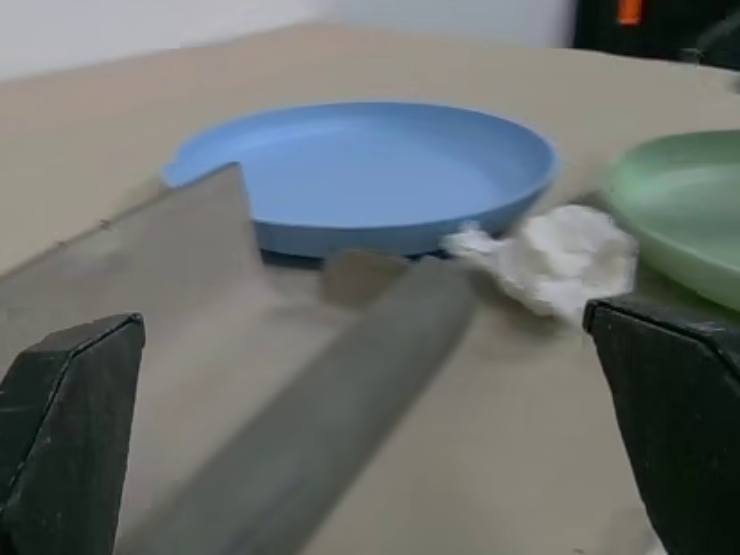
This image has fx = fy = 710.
Find the depth of the spot at (281, 340). 23.8 centimeters
Please determine how far apart the spot at (72, 270) and the spot at (347, 491) are. 9.5 centimeters
depth from camera for the spot at (281, 349) 23.3 centimeters
Order the spot at (397, 166) and the spot at (72, 270) by distance to the camera: which is closest? the spot at (72, 270)
